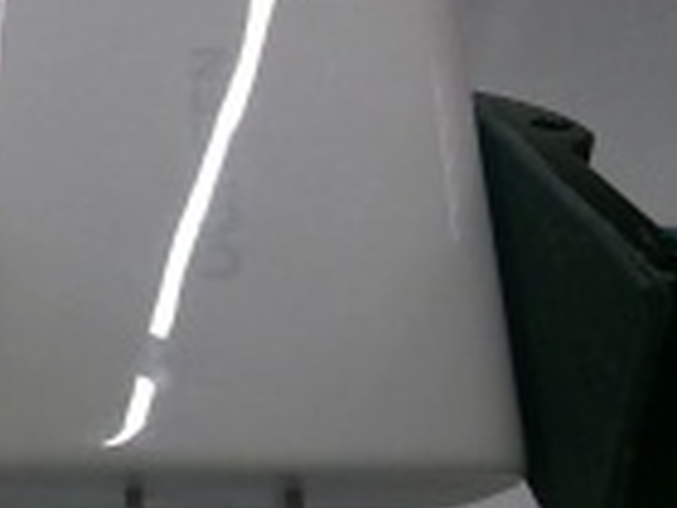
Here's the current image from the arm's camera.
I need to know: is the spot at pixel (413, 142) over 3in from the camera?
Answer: yes
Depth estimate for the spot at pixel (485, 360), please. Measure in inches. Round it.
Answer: 4
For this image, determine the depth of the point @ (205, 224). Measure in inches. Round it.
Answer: 4
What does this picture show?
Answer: It is a blurry close-up of a glossy, pale grey or white object with a bright streak of reflected light on it, next to a dark angular part on the right.
